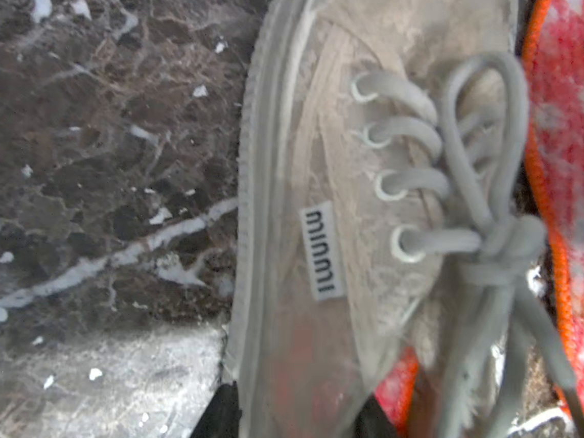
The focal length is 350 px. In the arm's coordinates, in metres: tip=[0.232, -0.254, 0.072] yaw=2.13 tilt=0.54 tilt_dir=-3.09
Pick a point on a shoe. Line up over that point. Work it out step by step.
Shoe: at (392, 18)
Spot straight below the gripper: (286, 397)
Gap right in the image ≈ 0.039 m
Gap up in the image ≈ 0.107 m
Image right, in the arm's axes = (cos(yaw), sin(yaw)) = (cos(2.13), sin(2.13)) = (-0.531, 0.848)
Image up, in the arm's axes = (-sin(yaw), cos(yaw)) = (-0.848, -0.531)
Move = gap right * image right + gap up * image up = 0.039 * (-0.531, 0.848) + 0.107 * (-0.848, -0.531) = (-0.111, -0.024) m
Target = tip + move = (0.232, -0.254) + (-0.111, -0.024) = (0.121, -0.278) m
Length of the move = sqrt((-0.111)^2 + (-0.024)^2) = 0.114 m
Lined up before moving (within 0.02 m)? 0.114 >= 0.02, so no
